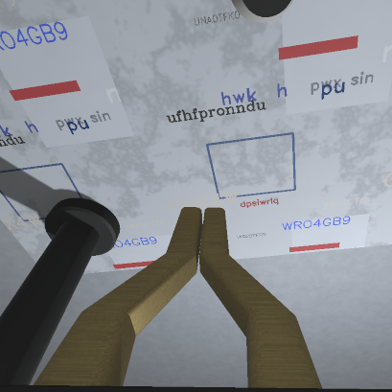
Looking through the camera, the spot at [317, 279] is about 153.0 cm away.
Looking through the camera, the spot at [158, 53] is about 28.1 cm away.
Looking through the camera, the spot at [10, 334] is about 28.1 cm away.
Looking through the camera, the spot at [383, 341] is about 185.8 cm away.
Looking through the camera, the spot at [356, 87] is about 27.5 cm away.
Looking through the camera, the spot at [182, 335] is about 199.5 cm away.
